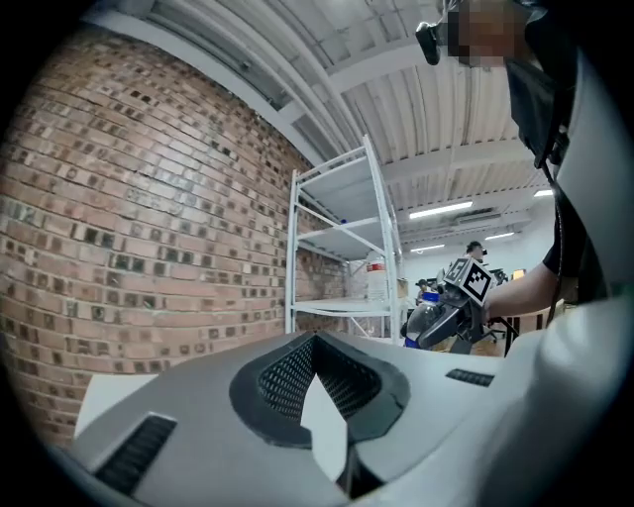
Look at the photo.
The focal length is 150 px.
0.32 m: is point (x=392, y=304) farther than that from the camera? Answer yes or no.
Yes
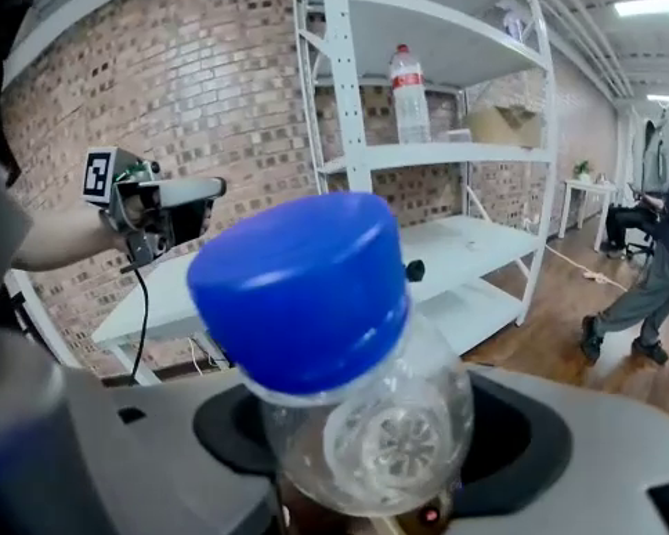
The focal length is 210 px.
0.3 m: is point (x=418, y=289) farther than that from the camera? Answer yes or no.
Yes
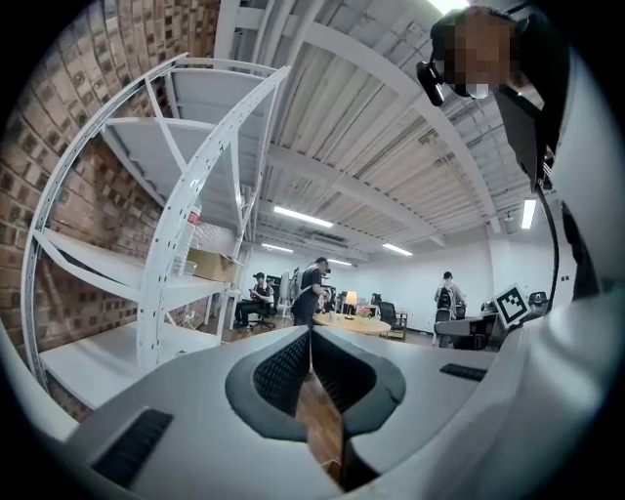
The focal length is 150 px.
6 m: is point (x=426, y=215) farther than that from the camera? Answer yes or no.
No
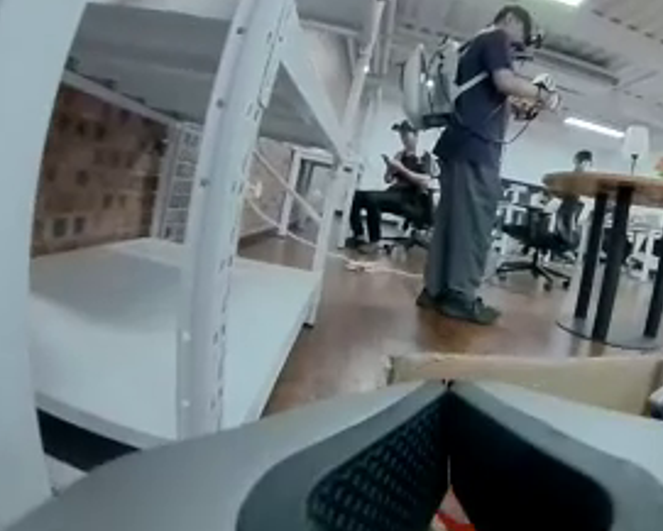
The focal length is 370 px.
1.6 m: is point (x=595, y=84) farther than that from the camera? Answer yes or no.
Yes
